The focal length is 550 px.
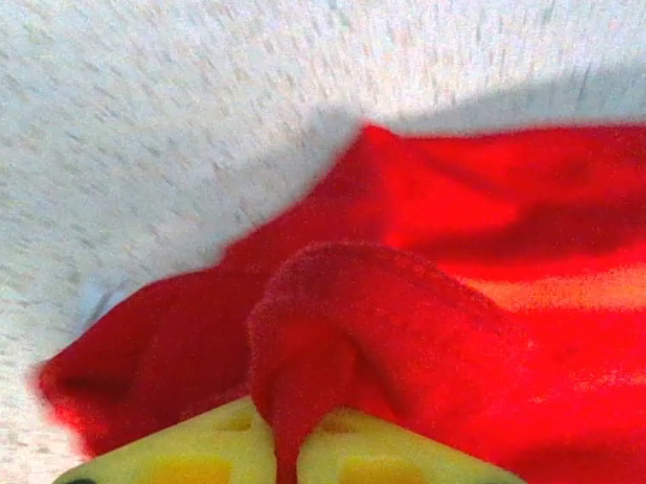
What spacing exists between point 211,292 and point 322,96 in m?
0.109

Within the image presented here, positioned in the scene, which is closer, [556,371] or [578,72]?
[556,371]

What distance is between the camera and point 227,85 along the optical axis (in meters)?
0.244

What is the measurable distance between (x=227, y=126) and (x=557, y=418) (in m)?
0.174

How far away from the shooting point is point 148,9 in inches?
9.53

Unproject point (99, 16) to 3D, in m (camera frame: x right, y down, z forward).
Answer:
(-0.101, -0.102, 0.237)

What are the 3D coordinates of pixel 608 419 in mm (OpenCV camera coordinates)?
(103, 64, 209)

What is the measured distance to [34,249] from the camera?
219mm

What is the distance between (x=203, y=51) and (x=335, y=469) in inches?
8.55

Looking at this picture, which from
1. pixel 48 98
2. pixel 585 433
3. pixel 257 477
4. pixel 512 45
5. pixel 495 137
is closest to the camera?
pixel 257 477

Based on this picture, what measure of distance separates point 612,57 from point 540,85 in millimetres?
44

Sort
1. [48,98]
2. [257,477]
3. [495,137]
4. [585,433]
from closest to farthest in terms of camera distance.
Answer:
[257,477]
[585,433]
[48,98]
[495,137]

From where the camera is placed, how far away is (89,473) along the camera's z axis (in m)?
0.064

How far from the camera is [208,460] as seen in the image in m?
0.070

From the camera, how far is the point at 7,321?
0.213m

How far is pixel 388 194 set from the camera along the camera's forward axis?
8.71 inches

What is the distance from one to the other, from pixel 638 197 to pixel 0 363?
0.260 m

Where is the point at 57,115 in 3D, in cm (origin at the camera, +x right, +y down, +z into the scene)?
(-11.5, -5.5, 22.8)

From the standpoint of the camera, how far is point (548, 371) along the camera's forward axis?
20.9 centimetres

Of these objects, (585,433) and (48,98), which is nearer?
(585,433)

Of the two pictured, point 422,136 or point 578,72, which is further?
point 578,72

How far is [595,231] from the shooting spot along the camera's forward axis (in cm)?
21.7

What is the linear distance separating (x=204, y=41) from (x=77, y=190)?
88 millimetres
